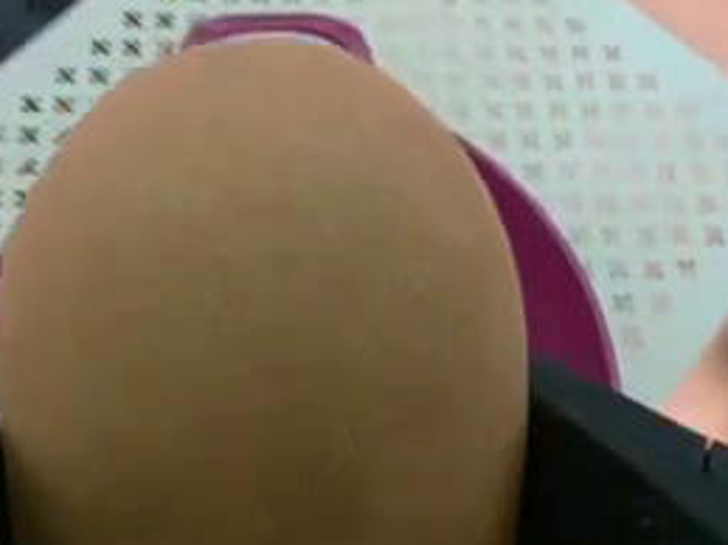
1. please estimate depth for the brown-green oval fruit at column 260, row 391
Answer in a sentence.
The distance between the lens and the brown-green oval fruit at column 260, row 391 is 7.3 cm.
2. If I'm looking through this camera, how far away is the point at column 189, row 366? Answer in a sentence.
Seen from the camera, the point at column 189, row 366 lies at a depth of 7.2 cm.
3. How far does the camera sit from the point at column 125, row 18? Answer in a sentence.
Along the camera's viewing axis, the point at column 125, row 18 is 30.0 cm out.
